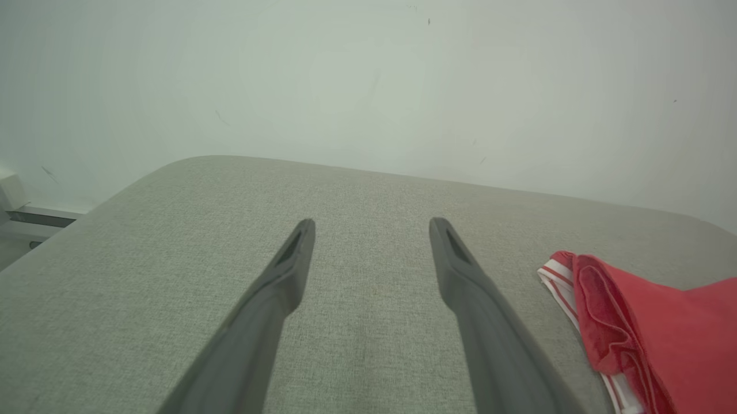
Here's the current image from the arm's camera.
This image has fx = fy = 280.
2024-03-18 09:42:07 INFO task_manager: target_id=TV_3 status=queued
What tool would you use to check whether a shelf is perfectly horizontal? A spirit level
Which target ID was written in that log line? TV_3
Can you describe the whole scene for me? Two gripper fingers reach out over a broad grey surface with a fine, fabric-like texture. A crumpled red piece of fabric with white striped trim lies off to the right. A plain pale wall with a few small marks fills the background.
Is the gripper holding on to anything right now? No, nothing is between its fingers.
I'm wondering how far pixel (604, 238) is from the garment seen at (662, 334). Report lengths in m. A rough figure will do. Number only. 0.19
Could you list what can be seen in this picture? There are two gripper fingers, a wide grey surface, a red fabric item with white striped trim, and a pale wall.
